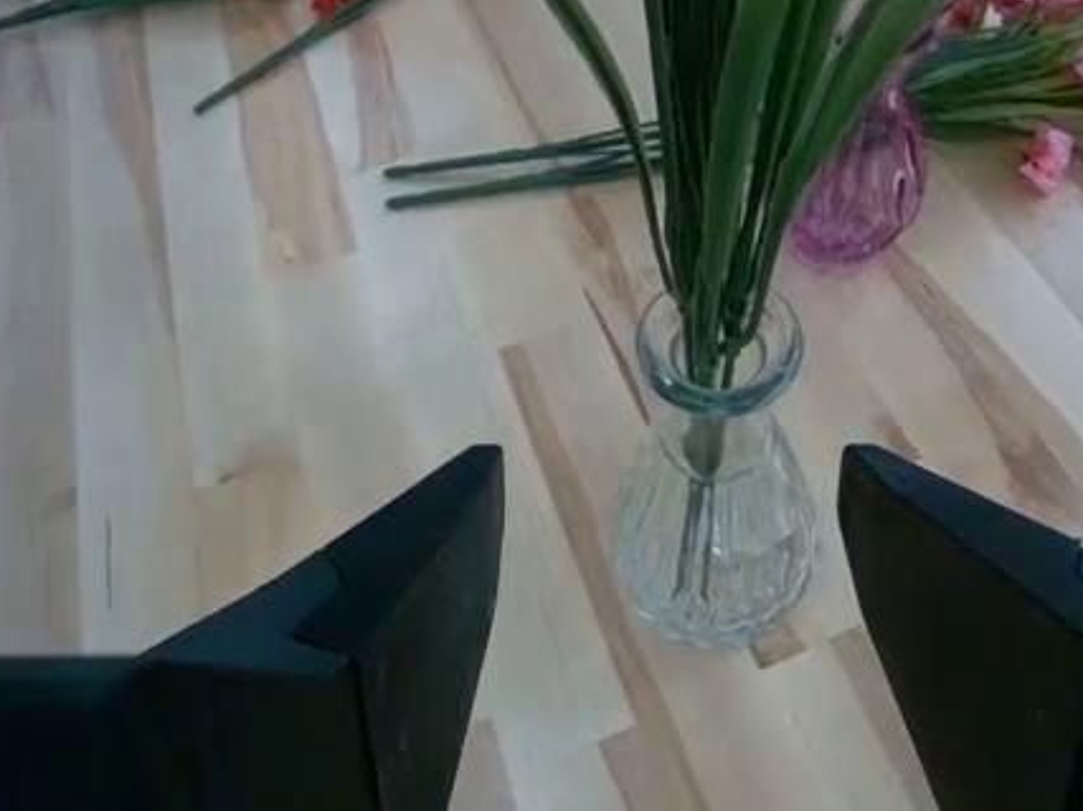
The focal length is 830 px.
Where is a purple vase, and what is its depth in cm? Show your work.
Position in the image: (863, 198)
Opposite edges: (816, 262), (919, 124)
Size in pixels = sqrt((919 - 816)^2 + (262 - 124)^2) = 172 px
Real size: about 6.9 cm
Depth = focal length * real size / size in pixels = 830 * 6.9 / 172 = 33.3 cm
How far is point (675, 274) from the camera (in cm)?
16.0
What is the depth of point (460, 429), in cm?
33.1
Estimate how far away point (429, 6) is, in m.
0.481
